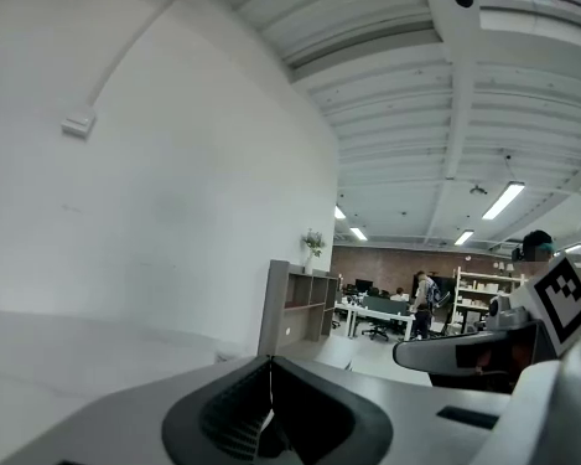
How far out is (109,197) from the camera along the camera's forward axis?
0.43 metres

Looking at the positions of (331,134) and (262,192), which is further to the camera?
(331,134)

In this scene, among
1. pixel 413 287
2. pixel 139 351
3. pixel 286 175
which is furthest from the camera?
pixel 413 287

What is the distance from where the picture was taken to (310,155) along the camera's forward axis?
155.6 cm

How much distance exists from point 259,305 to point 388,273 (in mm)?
4678

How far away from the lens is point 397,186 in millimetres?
3096

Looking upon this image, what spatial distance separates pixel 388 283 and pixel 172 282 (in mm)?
5167

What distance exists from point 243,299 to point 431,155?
2.78 meters

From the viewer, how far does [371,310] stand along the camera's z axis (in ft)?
10.47

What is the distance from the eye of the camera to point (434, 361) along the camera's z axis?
11.0cm

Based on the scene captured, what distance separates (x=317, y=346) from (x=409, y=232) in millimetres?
4906

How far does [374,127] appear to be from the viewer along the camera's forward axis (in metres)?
1.99

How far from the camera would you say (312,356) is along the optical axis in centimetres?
106.6

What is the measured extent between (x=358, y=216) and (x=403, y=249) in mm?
1707

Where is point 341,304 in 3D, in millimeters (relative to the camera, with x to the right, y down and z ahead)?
(1032, 1398, 3490)

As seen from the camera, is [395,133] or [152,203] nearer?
[152,203]

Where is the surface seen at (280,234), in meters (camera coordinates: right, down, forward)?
(-0.062, 0.015, 1.176)

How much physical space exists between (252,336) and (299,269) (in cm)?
58.8

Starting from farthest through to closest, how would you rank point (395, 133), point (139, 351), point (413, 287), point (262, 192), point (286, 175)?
point (413, 287)
point (395, 133)
point (286, 175)
point (262, 192)
point (139, 351)

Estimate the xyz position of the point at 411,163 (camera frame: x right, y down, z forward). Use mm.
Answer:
(1684, -1005, 2402)

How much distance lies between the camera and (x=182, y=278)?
0.62m

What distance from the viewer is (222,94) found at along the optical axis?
0.80m

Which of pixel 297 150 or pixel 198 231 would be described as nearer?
pixel 198 231
